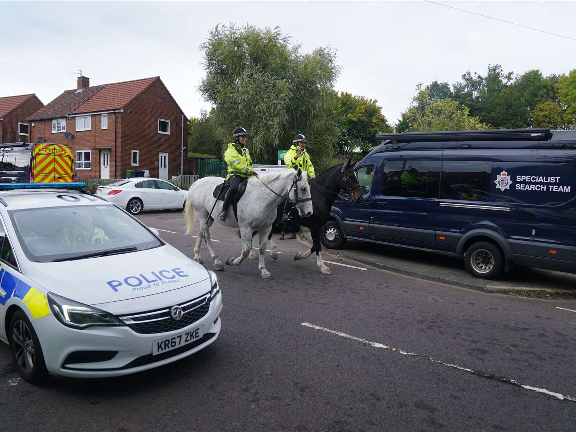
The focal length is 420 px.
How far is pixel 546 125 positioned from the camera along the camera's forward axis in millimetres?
50396

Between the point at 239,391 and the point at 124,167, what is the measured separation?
3262 centimetres

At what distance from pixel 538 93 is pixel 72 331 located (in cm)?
7579

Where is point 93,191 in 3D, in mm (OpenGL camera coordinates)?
(-11585, 1442, -25118)

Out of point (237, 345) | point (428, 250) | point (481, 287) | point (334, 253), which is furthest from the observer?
point (334, 253)

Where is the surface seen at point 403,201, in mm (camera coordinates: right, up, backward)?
(2620, 340, -9384)

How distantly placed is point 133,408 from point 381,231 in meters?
7.38

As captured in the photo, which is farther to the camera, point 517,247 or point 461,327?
point 517,247

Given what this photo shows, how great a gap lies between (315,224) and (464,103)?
68330 millimetres

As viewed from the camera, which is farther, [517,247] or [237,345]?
[517,247]

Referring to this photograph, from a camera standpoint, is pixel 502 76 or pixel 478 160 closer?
pixel 478 160

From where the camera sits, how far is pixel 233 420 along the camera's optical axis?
3.25 meters

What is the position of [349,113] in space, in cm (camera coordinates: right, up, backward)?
(817, 1368, -5513)

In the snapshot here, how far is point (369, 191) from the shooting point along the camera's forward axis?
33.4 ft

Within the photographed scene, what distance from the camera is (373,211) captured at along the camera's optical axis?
9.97 meters

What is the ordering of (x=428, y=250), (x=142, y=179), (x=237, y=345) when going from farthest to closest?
(x=142, y=179) > (x=428, y=250) > (x=237, y=345)

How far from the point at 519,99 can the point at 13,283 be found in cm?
7544

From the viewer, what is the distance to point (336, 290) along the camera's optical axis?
7185mm

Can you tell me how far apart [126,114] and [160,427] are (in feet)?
110

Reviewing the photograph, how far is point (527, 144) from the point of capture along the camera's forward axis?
764 centimetres

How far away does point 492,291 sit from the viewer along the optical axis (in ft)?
24.8

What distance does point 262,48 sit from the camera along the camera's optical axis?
2625 centimetres

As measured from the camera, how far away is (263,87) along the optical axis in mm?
24980
